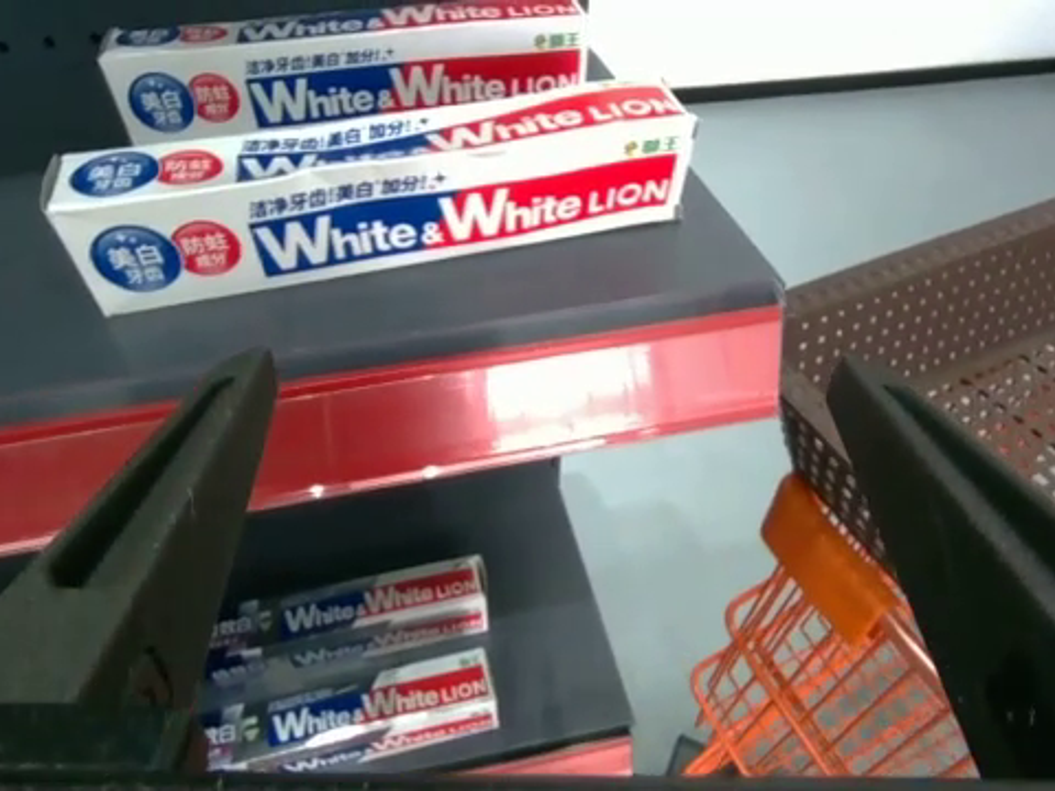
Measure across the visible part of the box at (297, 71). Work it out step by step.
Real span: about 21.1 cm
Endpoints: (111, 88), (584, 45)
Span in pixels = sqrt((584 - 111)^2 + (88 - 45)^2) = 475 px
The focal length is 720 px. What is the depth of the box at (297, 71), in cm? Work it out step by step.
Distance = focal length * real span / span in pixels = 720 * 21.1 / 475 = 32.0 cm
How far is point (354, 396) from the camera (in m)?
0.240
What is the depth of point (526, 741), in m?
0.583
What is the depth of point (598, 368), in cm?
25.2
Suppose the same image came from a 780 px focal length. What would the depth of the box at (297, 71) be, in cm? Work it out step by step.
Distance = focal length * real span / span in pixels = 780 * 21.1 / 475 = 34.6 cm
